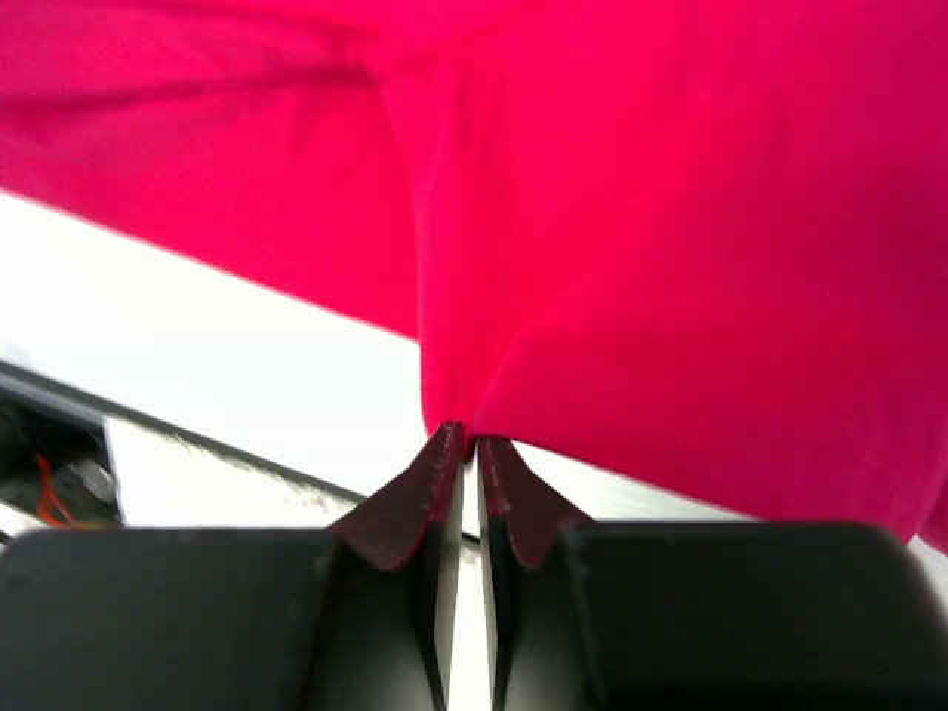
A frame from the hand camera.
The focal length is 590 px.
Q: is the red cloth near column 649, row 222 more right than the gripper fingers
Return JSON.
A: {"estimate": true}
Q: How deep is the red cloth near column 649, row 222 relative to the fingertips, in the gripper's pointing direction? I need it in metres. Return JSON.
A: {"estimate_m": 0.069}
